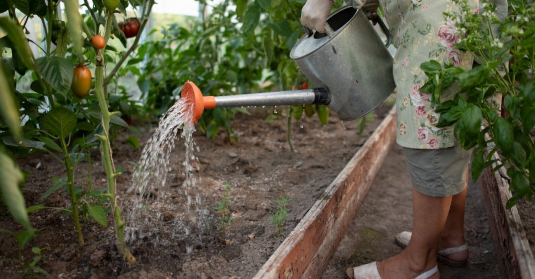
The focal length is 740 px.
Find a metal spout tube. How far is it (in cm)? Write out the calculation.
Location: (251, 99)
Edge pixels: (180, 98), (330, 97)
Size in the image = sqrt((330 - 180)**2 + (98 - 97)**2) = 150 px
True size ~ 36.4 cm
Depth = focal length * true size / size in the image = 740 * 36.4 / 150 = 179.6 cm
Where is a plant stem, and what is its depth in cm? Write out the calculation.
Location: (109, 159)
Edge pixels: (96, 57), (130, 262)
Size in the image = sqrt((130 - 96)**2 + (262 - 57)**2) = 208 px
True size ~ 48.5 cm
Depth = focal length * true size / size in the image = 740 * 48.5 / 208 = 172.5 cm
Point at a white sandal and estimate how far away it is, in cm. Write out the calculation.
Location: (440, 254)
Edge pixels: (395, 236), (467, 261)
Size in the image = sqrt((467 - 395)**2 + (261 - 236)**2) = 76 px
True size ~ 22.3 cm
Depth = focal length * true size / size in the image = 740 * 22.3 / 76 = 217.1 cm
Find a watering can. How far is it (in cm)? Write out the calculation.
Location: (328, 68)
Edge pixels: (193, 110), (388, 52)
Size in the image = sqrt((388 - 193)**2 + (110 - 52)**2) = 203 px
True size ~ 52.8 cm
Depth = focal length * true size / size in the image = 740 * 52.8 / 203 = 192.5 cm
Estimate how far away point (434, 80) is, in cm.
171.2
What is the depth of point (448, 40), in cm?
177.8
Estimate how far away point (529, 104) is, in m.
1.635
